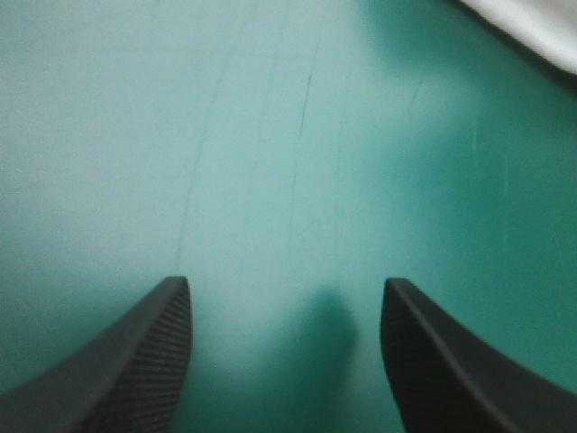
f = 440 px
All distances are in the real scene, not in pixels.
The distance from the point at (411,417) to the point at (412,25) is 128 mm.
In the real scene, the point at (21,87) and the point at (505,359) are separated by 129 mm, point to point.
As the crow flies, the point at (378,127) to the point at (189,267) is 74 mm.
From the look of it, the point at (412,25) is 162 mm from the camera.
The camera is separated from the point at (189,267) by 122 mm.
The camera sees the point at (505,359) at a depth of 80 mm.
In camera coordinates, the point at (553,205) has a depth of 162 mm.
